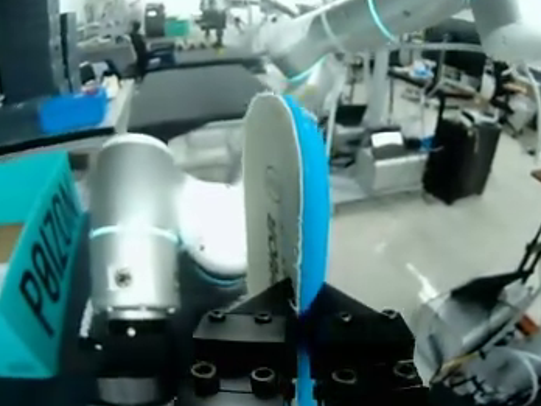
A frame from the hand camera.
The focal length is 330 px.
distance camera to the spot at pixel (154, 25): 13.2 feet
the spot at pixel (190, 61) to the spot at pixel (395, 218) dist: 7.2 feet
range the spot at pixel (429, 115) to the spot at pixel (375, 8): 9.0 feet
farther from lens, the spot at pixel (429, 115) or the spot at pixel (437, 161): the spot at pixel (429, 115)
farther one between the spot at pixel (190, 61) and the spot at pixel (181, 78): the spot at pixel (190, 61)
